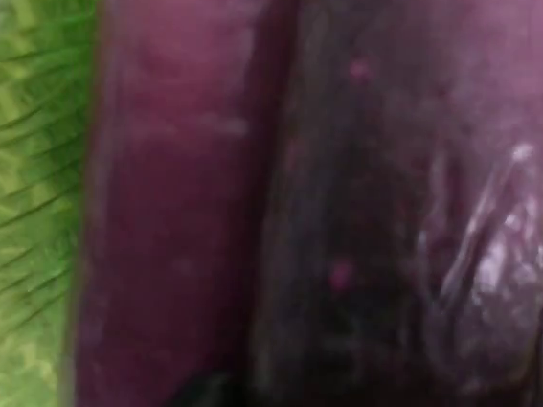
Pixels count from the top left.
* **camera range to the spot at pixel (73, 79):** 6.2 inches
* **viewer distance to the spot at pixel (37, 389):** 6.3 inches
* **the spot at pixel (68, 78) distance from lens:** 6.1 inches
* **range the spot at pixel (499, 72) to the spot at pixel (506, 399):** 1.4 inches
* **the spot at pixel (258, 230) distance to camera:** 4.4 inches
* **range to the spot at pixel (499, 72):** 3.7 inches
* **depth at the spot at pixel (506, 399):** 3.7 inches
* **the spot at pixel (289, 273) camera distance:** 4.0 inches
